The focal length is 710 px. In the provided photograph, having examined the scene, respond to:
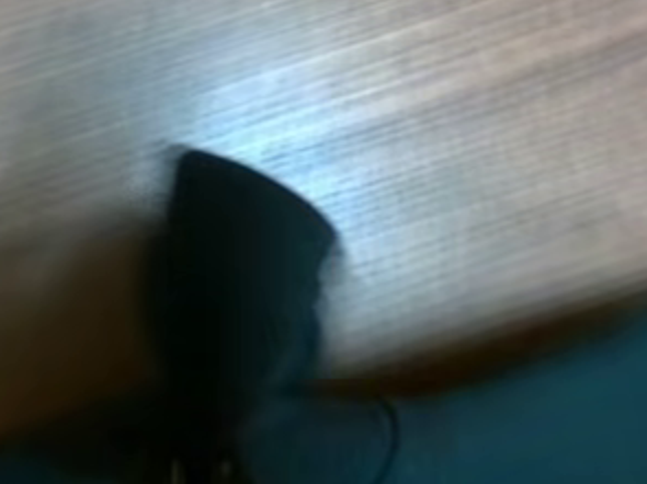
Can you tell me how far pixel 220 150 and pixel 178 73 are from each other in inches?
1.14

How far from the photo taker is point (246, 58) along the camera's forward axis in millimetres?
235

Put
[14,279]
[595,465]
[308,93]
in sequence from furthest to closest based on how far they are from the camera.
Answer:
[595,465]
[308,93]
[14,279]

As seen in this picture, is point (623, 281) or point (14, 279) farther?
point (623, 281)

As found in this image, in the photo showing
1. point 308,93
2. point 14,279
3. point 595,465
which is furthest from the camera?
point 595,465

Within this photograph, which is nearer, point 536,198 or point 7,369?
point 7,369

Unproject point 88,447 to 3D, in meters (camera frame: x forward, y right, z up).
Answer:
(0.220, -0.075, -0.066)

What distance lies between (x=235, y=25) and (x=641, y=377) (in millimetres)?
184

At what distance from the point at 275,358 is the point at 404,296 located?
49mm

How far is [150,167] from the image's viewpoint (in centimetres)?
22.8

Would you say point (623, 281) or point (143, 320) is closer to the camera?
point (143, 320)

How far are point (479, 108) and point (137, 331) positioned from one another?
13.8 centimetres

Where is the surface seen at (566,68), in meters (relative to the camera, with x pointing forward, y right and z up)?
(0.262, 0.082, 0.060)

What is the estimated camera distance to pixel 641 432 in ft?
0.89

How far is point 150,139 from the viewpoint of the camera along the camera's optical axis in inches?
8.96

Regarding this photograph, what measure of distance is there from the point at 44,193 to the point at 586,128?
0.609 feet

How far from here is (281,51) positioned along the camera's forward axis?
0.24 m

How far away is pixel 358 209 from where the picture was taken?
0.803 ft

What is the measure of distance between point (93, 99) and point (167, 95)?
2.5 cm

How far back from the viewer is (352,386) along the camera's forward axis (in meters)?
0.24

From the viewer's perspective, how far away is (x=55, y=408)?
0.728 ft

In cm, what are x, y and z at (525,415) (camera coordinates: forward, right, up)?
(25.9, 6.6, -5.8)

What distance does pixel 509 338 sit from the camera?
0.26 m
